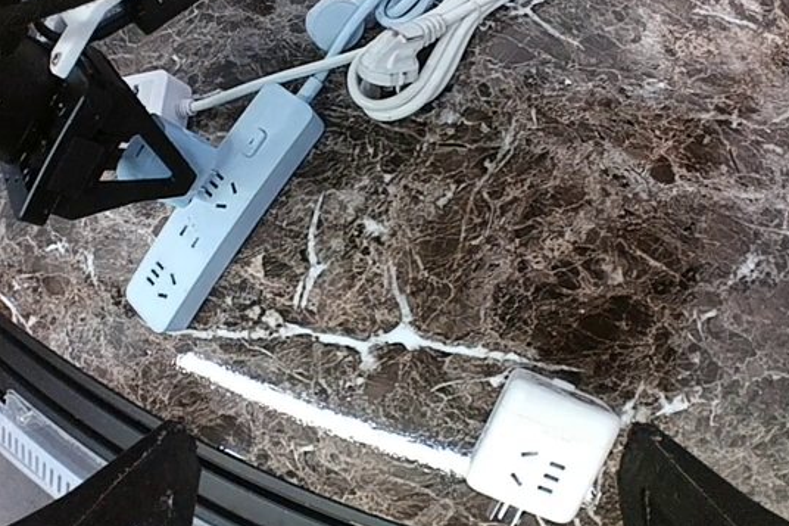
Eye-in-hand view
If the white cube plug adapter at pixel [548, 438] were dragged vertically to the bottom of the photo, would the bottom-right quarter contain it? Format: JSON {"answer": "yes"}
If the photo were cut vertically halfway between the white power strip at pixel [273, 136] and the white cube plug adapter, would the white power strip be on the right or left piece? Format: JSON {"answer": "left"}
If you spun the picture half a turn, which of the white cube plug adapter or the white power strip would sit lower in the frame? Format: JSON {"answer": "the white power strip"}
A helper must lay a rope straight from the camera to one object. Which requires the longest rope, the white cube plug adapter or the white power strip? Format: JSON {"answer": "the white power strip"}
